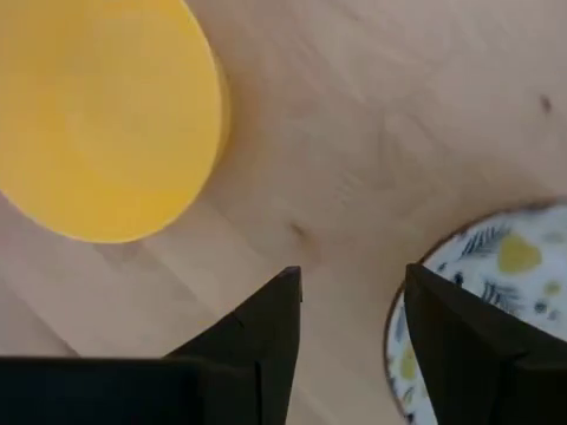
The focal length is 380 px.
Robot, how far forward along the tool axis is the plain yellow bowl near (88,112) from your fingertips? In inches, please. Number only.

4.4

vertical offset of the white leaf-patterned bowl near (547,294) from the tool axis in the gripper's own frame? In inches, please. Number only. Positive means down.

1.7

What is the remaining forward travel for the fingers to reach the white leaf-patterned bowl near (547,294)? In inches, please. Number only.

2.4

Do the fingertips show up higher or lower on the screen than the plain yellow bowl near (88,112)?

lower

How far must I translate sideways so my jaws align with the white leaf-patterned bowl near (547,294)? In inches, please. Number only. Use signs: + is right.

4.0

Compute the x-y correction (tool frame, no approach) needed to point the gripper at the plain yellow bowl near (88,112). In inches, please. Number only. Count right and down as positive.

(-5.1, -1.4)

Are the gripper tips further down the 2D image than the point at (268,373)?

no

